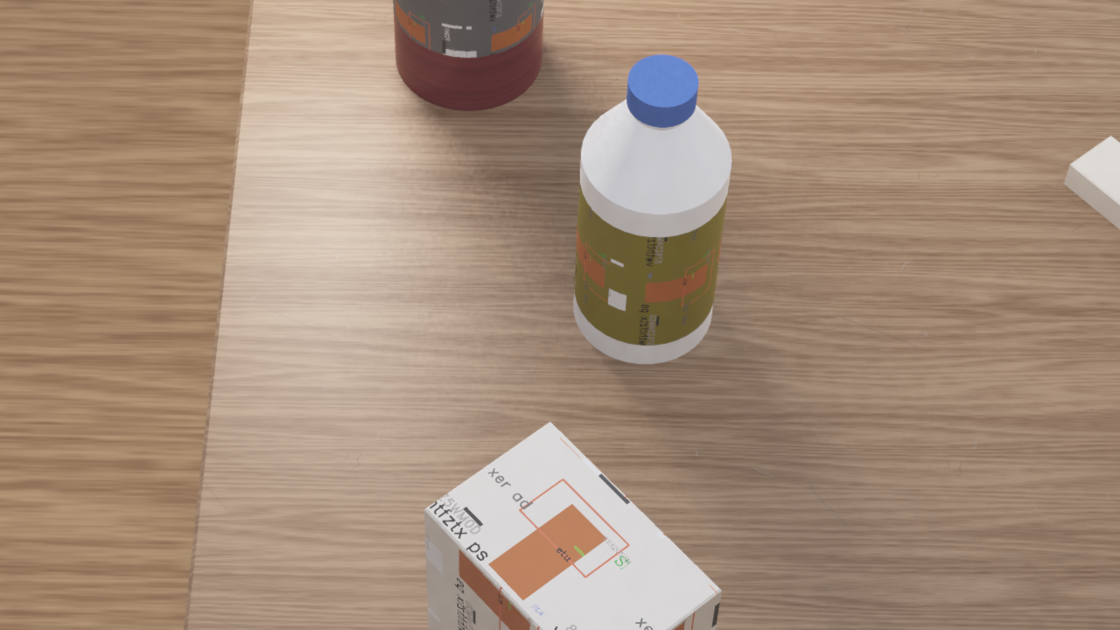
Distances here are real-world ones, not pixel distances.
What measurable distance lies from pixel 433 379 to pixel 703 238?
0.15 metres

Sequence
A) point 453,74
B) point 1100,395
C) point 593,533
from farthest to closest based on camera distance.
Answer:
point 453,74 → point 1100,395 → point 593,533

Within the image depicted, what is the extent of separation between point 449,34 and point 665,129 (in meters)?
0.19

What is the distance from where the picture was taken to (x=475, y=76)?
118.7 cm

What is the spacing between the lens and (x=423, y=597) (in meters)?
1.04

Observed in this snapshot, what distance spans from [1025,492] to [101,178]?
3.773 feet

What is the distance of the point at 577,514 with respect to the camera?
2.838 feet

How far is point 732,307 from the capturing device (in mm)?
1137

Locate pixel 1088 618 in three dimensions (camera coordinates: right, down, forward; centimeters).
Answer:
(23.2, 13.3, 104.1)

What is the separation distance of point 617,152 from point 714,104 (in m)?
0.20

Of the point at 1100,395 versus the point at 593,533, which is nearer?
the point at 593,533

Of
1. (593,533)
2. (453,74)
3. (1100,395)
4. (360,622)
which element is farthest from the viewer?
(453,74)

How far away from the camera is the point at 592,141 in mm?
1040

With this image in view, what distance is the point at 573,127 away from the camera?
3.945 ft

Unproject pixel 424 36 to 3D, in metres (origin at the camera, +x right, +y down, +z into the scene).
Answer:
(-0.067, -0.137, 1.172)

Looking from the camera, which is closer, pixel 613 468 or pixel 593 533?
pixel 593 533

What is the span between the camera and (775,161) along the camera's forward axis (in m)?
1.19

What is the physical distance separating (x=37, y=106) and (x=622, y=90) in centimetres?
99.7

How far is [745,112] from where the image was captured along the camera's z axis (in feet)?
3.98

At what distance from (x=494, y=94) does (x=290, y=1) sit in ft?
0.43

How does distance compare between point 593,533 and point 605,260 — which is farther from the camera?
point 605,260

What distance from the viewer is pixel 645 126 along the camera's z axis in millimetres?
1014

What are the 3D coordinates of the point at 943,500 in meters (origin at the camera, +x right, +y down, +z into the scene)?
(0.174, 0.084, 1.075)
